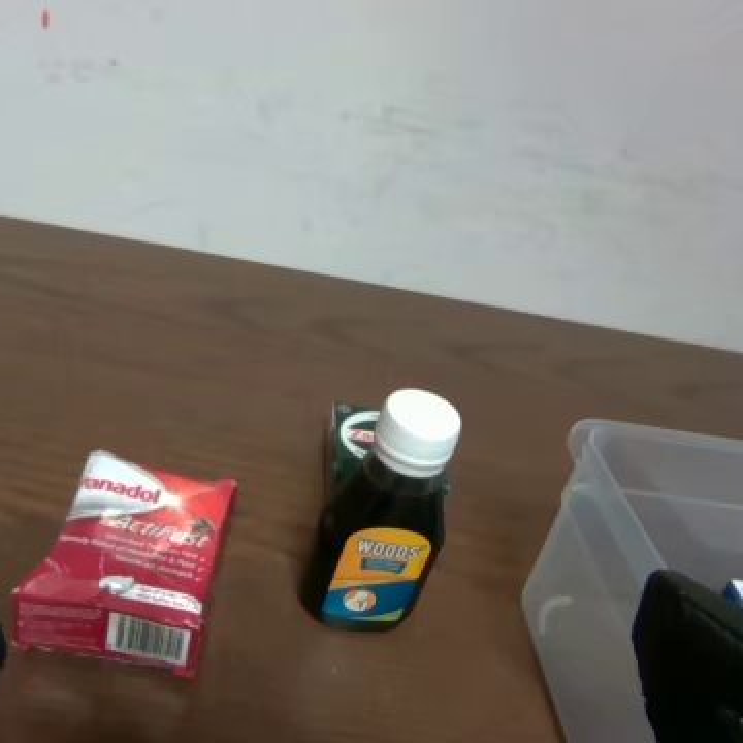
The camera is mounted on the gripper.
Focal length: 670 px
How far away along the pointing direction is the red-and-white Panadol box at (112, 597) from the gripper fingertips? Roughly is fine.

roughly 0.11 m

What lateral offset do the fingertips have to make up to be aligned with the dark bottle? Roughly is fine.

right 0.03 m

hand lined up w/ the white cap to within 0.05 m?

no

sideways move needed to align with the red-and-white Panadol box? Roughly is fine.

left 0.07 m

How far is the white cap in front of your fingers, counting only the direction they point? Roughly is fine.

roughly 0.14 m

how far is the dark bottle in front of gripper along the direction its pointing
Roughly is fine.

roughly 0.14 m

